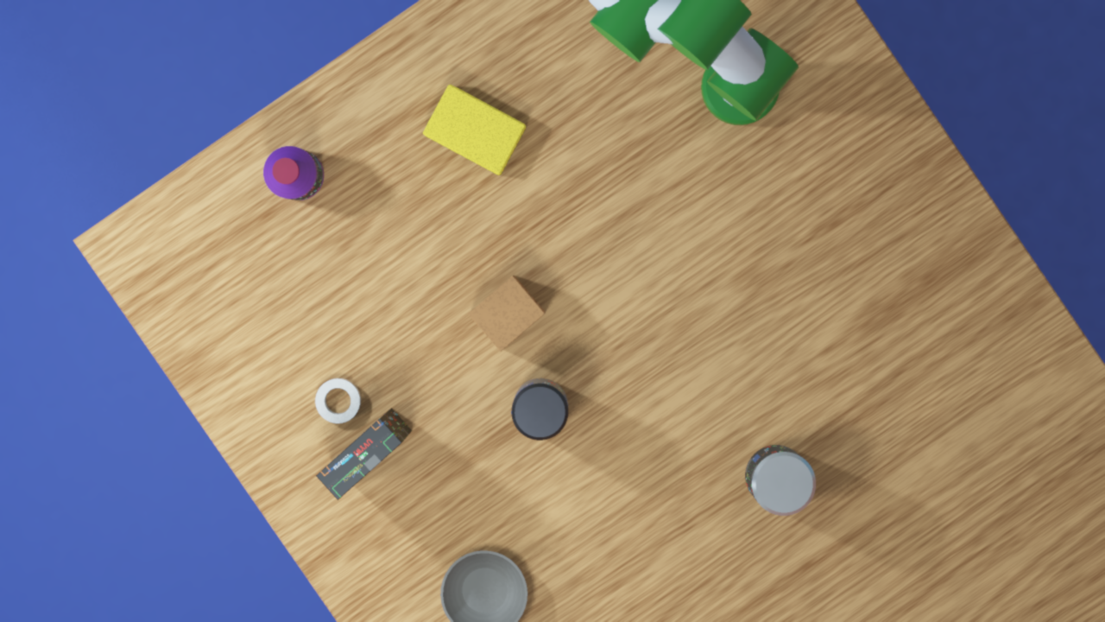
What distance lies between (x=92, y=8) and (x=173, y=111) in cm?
20.0

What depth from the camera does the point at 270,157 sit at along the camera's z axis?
2719 millimetres

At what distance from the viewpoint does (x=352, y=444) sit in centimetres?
264.5

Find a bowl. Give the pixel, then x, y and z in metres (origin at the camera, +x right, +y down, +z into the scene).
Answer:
(483, 589), at (-0.082, 0.335, 2.829)

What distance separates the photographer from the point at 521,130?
278.6 cm

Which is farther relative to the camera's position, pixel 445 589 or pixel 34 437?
pixel 34 437

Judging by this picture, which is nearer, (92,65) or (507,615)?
(507,615)

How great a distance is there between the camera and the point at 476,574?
282.8cm

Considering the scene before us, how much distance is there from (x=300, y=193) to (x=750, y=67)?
54.6cm

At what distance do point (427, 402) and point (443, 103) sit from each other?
14.10 inches

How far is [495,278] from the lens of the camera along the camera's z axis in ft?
9.265

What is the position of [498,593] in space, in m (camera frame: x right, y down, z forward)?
(-0.065, 0.339, 2.829)

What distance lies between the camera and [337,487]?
2.647 metres

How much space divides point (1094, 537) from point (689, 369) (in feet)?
1.729

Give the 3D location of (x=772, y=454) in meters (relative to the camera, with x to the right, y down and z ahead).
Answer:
(0.254, 0.166, 2.721)

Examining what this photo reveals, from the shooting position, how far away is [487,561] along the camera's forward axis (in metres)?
2.820

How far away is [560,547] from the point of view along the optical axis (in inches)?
111.47
